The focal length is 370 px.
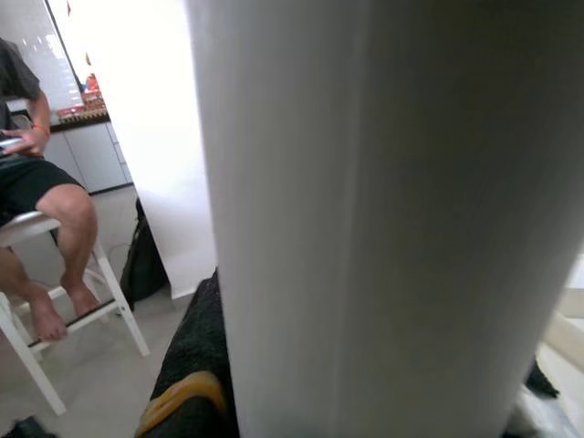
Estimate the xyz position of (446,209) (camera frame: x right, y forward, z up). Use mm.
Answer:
(18, 44, 1)

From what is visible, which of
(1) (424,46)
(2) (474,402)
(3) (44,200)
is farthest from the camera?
(3) (44,200)

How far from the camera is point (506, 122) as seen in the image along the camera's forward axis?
4.1 cm

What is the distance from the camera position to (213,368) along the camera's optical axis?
66mm

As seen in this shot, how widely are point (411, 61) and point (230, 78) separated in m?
0.021

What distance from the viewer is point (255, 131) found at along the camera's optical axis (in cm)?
4.6

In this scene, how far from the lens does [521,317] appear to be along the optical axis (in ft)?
0.171

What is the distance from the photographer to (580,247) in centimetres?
4.9

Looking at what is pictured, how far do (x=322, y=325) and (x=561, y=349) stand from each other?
280 millimetres

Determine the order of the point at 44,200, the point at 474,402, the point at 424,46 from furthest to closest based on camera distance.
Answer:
the point at 44,200, the point at 474,402, the point at 424,46

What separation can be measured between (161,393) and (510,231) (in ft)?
0.193

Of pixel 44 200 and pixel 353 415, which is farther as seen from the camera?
pixel 44 200

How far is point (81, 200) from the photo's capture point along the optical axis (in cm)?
106.5

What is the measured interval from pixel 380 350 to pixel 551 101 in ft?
0.126

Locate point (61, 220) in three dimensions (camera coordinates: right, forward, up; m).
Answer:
(-0.670, 1.057, -0.010)

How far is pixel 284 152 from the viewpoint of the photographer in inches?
1.79

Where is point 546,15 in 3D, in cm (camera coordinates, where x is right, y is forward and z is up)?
(2.6, 3.8, 2.1)

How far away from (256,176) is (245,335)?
28mm

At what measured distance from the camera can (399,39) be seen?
38 millimetres

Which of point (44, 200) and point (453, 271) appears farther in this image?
point (44, 200)

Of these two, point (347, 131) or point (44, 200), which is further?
point (44, 200)

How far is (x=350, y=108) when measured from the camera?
0.134 ft

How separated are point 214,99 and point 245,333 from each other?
0.037 metres
